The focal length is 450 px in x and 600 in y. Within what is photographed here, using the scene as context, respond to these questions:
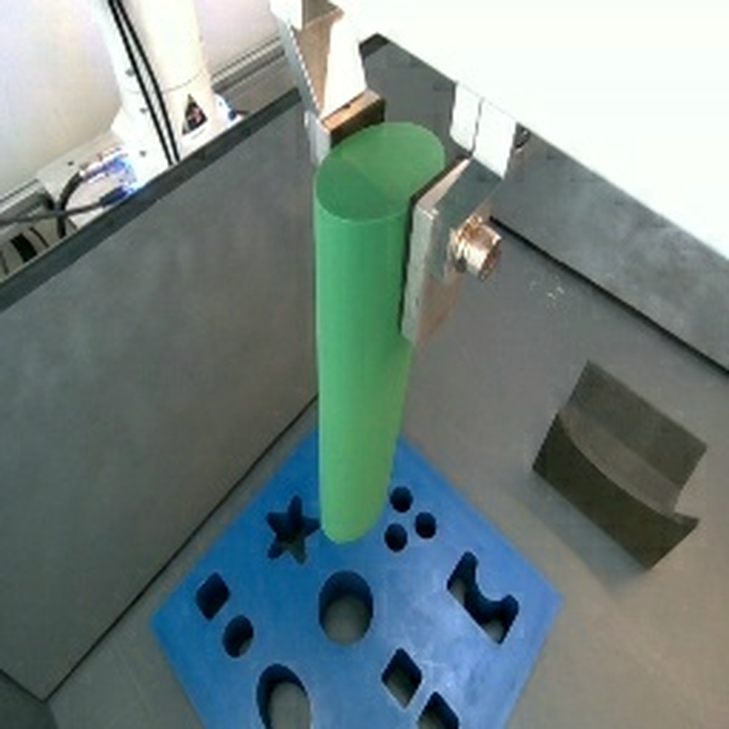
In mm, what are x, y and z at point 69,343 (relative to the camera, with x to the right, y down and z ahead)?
(-235, -15, 363)

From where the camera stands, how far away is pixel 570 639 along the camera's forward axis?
0.38 meters

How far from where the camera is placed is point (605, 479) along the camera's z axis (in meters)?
0.39

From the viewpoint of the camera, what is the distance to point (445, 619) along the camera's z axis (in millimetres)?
339

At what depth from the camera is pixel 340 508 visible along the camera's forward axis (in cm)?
21.0

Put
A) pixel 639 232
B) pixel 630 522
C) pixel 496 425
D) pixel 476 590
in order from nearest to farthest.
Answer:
pixel 476 590 < pixel 630 522 < pixel 496 425 < pixel 639 232

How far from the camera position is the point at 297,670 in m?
0.32

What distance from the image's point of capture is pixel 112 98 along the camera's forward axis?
0.85 meters

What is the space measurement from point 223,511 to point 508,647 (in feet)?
0.88

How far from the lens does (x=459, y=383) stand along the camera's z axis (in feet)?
1.66

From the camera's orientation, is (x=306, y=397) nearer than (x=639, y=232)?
Yes

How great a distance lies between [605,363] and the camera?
20.28 inches

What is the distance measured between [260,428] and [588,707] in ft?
1.12

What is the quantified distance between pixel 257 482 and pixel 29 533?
0.617ft

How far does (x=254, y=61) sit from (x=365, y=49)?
509 mm

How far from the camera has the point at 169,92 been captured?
53.1cm

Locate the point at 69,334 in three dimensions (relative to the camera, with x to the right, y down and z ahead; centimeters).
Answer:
(-23.5, -2.0, 36.3)

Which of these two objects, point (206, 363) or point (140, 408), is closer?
point (140, 408)

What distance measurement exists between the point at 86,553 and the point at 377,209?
379 millimetres

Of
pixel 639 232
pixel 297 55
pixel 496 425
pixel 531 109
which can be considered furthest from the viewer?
pixel 639 232

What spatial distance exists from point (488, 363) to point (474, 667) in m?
0.27

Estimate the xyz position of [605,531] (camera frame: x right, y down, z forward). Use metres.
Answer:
(0.236, 0.116, 0.419)

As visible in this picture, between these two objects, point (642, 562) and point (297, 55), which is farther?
point (642, 562)
